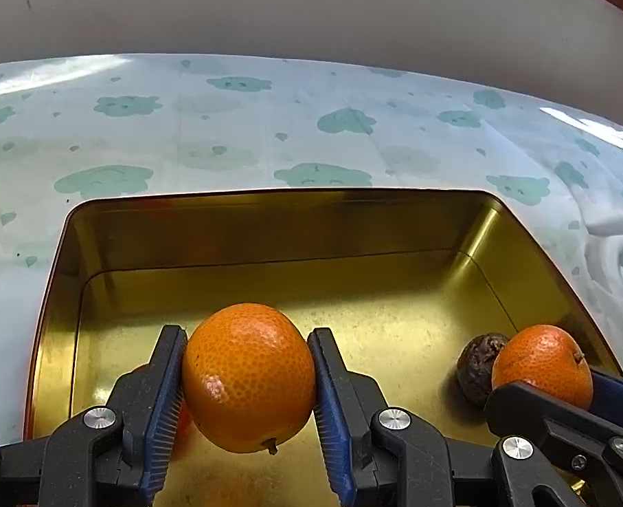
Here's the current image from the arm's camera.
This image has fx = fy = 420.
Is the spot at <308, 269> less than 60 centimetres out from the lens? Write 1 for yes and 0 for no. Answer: 1
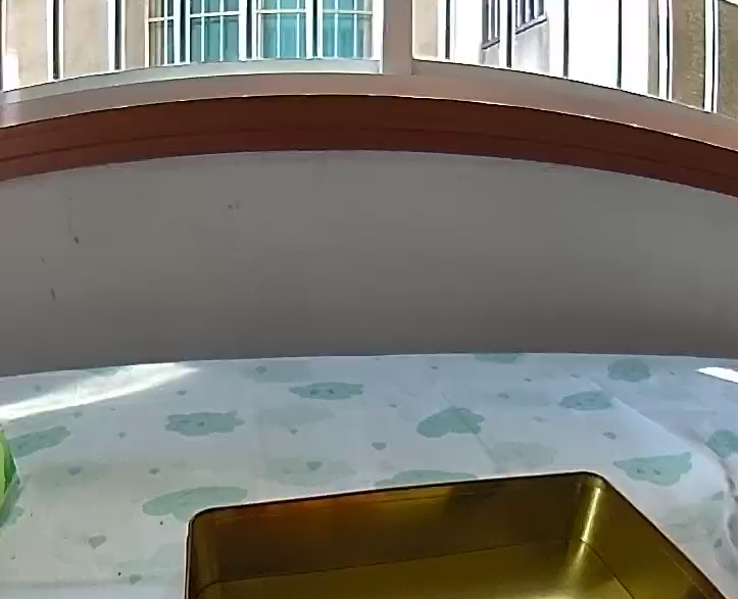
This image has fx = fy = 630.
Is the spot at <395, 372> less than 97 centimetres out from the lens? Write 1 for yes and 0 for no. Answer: 1
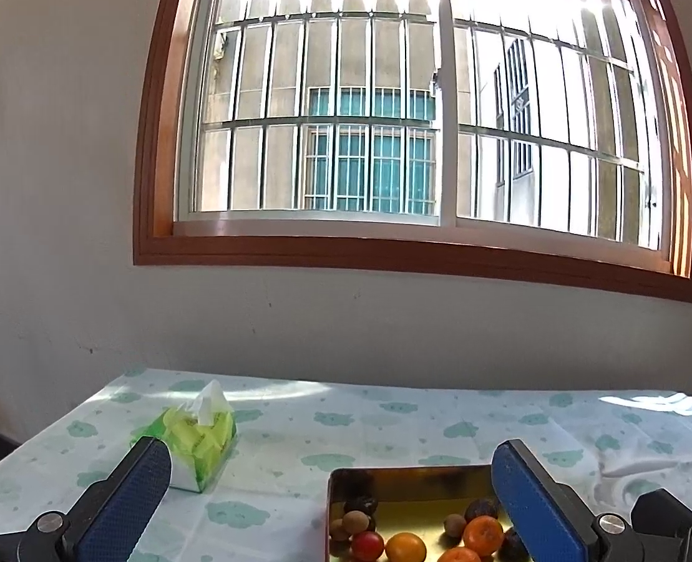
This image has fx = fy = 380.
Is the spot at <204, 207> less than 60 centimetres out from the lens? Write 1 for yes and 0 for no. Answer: 0
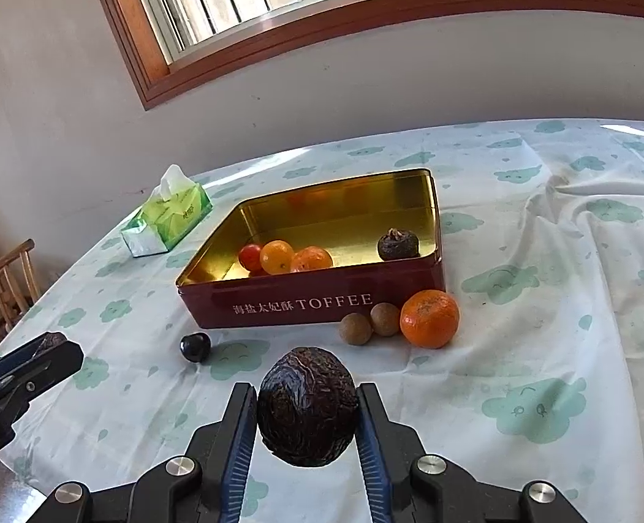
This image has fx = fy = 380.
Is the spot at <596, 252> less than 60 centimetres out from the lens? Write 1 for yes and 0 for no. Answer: 1
